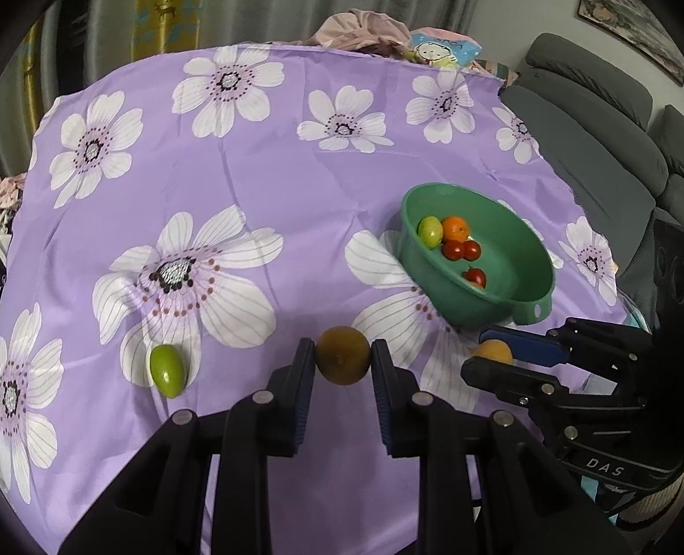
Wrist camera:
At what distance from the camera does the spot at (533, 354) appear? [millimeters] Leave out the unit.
126
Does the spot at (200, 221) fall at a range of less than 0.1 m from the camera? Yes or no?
No
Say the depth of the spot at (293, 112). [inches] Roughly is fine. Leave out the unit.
20
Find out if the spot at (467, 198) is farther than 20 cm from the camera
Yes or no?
Yes
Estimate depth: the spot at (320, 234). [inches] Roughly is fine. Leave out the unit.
12
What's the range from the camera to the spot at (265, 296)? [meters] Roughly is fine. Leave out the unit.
0.27
